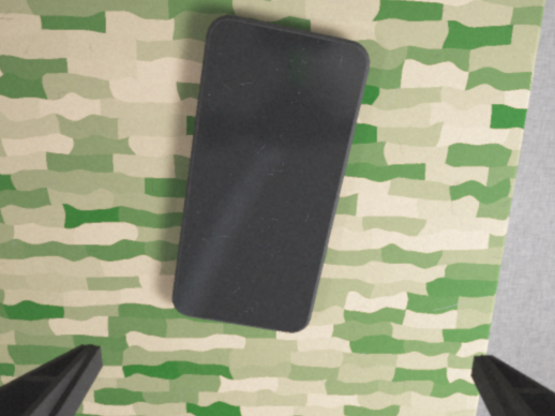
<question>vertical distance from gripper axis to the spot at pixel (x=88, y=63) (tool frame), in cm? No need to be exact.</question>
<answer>6 up</answer>
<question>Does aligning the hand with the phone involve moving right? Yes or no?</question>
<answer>No</answer>
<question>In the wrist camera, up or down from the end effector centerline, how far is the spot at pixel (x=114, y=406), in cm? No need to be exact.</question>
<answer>12 down</answer>
